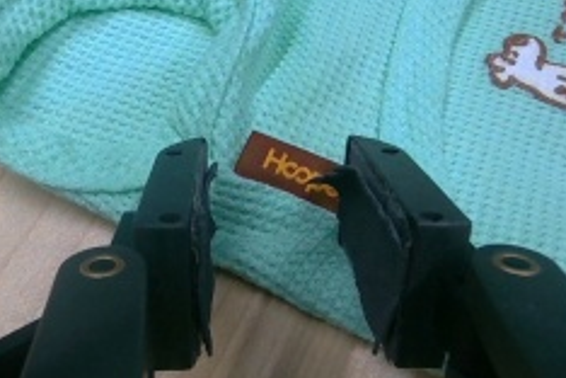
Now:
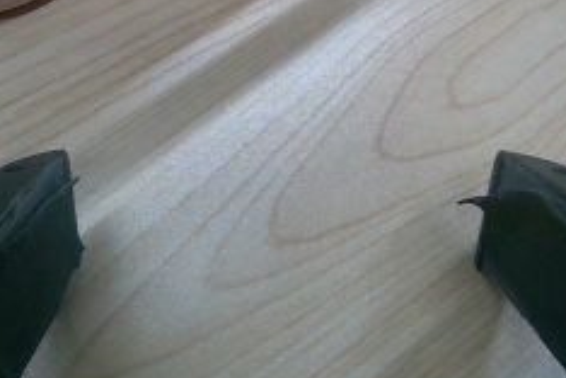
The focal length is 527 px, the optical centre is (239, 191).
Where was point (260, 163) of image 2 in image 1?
out of view
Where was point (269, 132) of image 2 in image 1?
out of view
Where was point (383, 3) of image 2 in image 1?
out of view
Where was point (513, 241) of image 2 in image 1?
on the gripper
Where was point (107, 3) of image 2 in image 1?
out of view
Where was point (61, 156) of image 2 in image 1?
on the gripper
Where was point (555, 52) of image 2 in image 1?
out of view
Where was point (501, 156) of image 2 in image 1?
on the gripper
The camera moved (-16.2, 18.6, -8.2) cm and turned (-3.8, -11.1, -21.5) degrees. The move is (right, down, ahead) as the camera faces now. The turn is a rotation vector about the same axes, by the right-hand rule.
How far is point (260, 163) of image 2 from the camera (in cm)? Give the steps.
In image 1: out of view, so can't triangulate
Depth ≈ 11.1 cm
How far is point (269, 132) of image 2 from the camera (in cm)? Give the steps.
In image 1: out of view, so can't triangulate
Depth ≈ 11.4 cm
